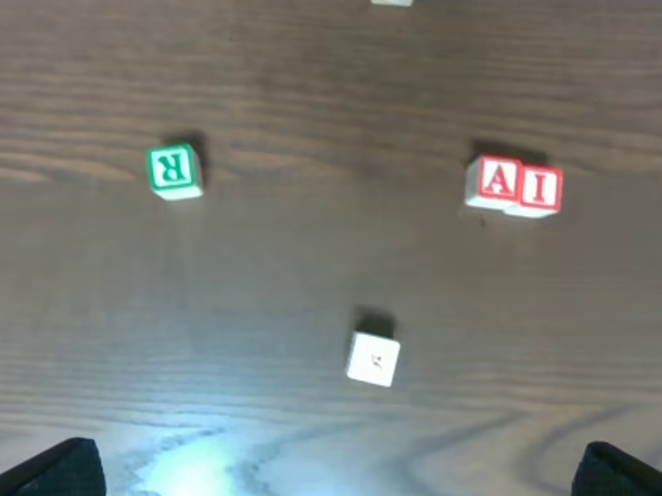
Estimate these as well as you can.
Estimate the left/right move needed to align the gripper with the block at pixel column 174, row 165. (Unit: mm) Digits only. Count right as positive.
-107
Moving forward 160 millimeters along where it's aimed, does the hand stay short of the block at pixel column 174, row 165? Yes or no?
yes
